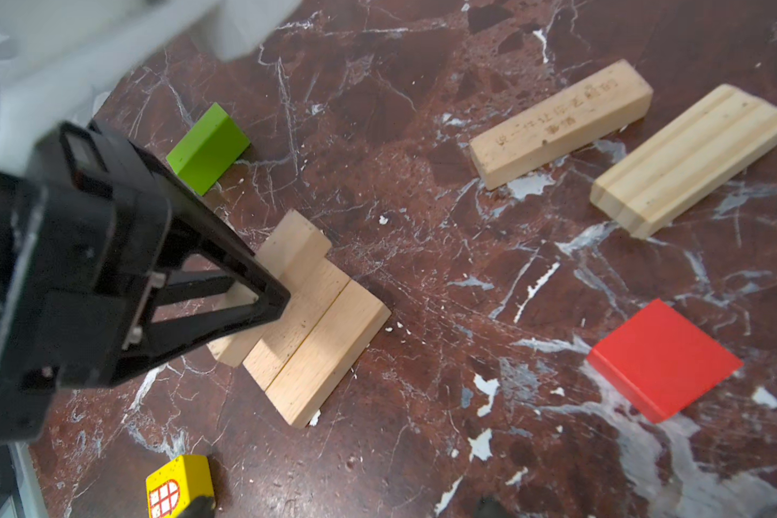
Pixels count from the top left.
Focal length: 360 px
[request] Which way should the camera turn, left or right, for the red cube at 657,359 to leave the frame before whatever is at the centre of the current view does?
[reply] Left
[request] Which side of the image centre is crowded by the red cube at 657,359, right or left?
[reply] Right
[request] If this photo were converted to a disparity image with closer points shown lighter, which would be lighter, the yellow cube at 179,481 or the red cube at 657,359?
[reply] The red cube
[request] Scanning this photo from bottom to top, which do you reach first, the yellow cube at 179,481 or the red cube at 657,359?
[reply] The yellow cube
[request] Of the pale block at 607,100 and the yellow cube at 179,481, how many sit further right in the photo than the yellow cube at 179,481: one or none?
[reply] One
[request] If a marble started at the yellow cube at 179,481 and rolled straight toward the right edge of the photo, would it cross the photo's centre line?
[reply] Yes
